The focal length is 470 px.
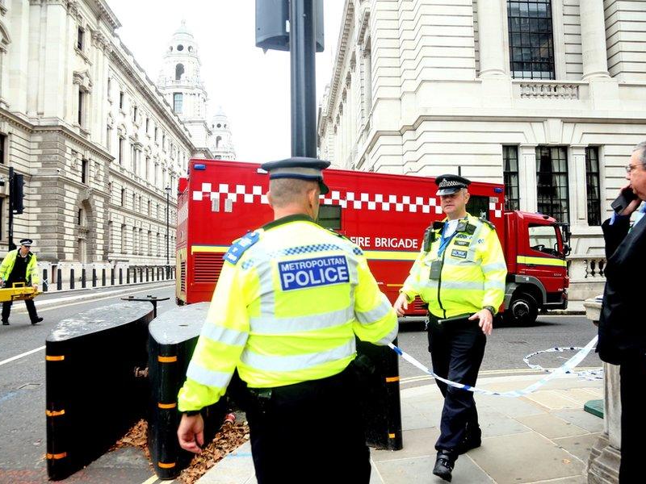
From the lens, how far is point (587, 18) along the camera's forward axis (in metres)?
19.6

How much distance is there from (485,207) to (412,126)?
10.0 m

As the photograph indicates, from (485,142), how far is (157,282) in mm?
27711

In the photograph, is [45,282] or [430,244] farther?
[45,282]

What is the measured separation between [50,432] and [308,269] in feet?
9.03

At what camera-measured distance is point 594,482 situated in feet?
9.20

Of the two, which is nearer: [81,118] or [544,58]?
[544,58]

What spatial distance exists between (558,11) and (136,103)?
146 ft

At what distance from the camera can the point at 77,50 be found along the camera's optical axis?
3603 centimetres

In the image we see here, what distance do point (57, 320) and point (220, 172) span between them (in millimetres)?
6276

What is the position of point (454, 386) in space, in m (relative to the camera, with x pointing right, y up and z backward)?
(0.87, -0.96, -3.12)

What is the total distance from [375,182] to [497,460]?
707 centimetres

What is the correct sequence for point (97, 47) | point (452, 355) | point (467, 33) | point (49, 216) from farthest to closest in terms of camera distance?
point (97, 47) > point (49, 216) > point (467, 33) > point (452, 355)

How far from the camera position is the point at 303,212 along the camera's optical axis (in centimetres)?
188

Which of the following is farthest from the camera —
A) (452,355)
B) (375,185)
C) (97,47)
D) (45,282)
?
(97,47)

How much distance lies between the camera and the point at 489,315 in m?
3.15

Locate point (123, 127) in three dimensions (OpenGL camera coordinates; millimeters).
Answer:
(-20212, 11635, -47563)

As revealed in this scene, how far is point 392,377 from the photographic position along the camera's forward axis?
11.9 ft

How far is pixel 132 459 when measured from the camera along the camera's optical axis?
373 cm

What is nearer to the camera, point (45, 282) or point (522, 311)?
point (522, 311)

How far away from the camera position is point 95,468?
3551mm

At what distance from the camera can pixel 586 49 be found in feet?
64.2

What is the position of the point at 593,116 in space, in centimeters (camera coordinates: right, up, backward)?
(1082, 501, -1878)
